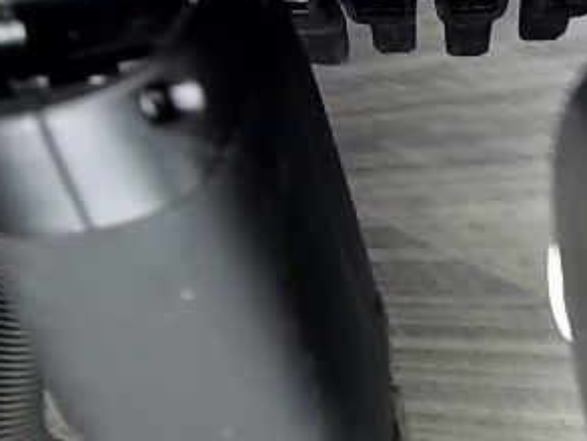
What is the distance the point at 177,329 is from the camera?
2.55 inches

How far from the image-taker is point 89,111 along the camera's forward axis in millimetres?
54

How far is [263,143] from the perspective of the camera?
0.212ft

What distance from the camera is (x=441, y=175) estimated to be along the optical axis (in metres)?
0.657

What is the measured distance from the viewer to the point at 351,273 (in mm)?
82

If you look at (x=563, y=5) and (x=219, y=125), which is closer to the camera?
(x=219, y=125)

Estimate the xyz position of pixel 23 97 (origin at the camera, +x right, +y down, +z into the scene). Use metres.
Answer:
(-0.022, -0.010, 0.055)

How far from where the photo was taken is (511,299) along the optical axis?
656mm

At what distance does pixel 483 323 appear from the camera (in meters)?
0.684

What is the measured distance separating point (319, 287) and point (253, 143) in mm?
21

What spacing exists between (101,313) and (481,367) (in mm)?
703

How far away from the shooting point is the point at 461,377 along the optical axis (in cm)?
72.2

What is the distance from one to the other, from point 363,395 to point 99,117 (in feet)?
0.167

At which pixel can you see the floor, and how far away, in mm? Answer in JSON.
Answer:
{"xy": [443, 291], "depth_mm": 700}

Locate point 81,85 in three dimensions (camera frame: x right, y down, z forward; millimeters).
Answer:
(-18, -12, 55)

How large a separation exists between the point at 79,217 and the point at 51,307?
1.0 cm
